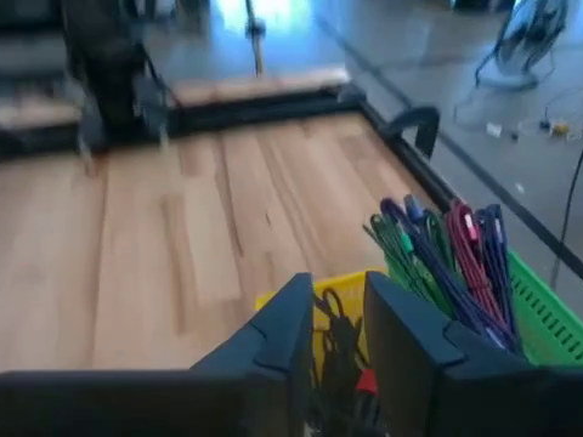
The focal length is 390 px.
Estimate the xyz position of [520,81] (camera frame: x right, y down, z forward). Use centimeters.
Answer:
(161.9, -96.4, 271.9)

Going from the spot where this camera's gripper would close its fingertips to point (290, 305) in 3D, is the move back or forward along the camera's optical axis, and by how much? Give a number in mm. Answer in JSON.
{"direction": "back", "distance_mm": 27}

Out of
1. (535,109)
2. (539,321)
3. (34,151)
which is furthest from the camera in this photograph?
(535,109)

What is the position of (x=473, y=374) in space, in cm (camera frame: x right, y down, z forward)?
(2.6, 2.3, 5.6)

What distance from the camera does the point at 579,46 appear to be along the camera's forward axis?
3.196 m

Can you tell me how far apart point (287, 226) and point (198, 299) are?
0.432 feet

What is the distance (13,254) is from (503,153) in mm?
2236

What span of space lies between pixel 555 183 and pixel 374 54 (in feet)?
5.880

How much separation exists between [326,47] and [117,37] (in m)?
2.980

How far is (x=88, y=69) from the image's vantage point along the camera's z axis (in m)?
0.515

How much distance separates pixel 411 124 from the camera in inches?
22.61

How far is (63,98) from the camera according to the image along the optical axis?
670 mm

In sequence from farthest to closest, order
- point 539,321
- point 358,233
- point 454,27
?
1. point 454,27
2. point 358,233
3. point 539,321

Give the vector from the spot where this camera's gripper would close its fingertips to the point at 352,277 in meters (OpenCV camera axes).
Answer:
(0.038, 0.030, 0.221)

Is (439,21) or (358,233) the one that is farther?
(439,21)

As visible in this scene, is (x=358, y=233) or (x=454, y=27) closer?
(x=358, y=233)

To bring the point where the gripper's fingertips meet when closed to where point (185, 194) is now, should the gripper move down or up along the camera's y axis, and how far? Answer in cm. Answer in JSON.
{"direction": "up", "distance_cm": 4.9}

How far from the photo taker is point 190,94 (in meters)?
0.664

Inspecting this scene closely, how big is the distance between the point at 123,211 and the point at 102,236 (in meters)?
0.042

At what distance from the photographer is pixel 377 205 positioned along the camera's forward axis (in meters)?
0.482

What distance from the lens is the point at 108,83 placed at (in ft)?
1.726

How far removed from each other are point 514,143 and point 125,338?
7.687 ft

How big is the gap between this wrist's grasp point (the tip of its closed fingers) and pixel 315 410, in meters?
0.205

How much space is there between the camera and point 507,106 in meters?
2.487

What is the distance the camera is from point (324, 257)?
16.55 inches

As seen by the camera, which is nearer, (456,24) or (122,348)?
(122,348)

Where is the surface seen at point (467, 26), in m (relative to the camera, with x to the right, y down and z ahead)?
(1.644, -1.798, 3.618)
